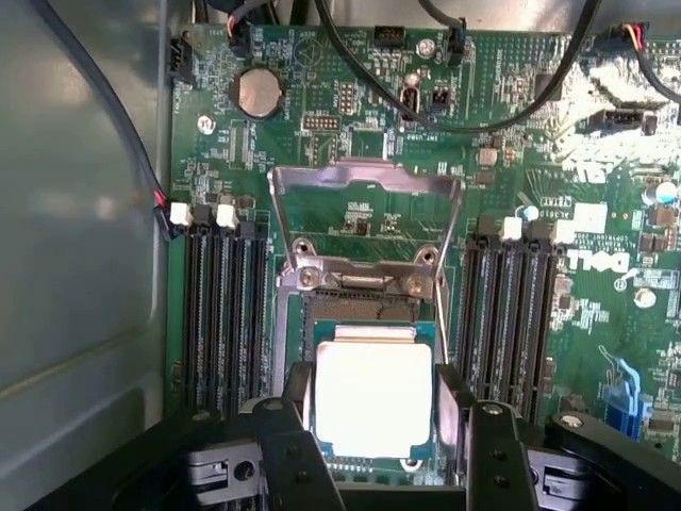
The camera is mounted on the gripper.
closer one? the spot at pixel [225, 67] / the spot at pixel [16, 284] the spot at pixel [16, 284]
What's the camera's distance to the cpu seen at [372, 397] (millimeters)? approx. 140 millimeters
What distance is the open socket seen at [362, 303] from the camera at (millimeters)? approx. 185 millimeters
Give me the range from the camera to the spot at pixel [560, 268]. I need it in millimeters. approx. 181 millimeters
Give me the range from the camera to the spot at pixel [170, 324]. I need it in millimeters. approx. 198 millimeters
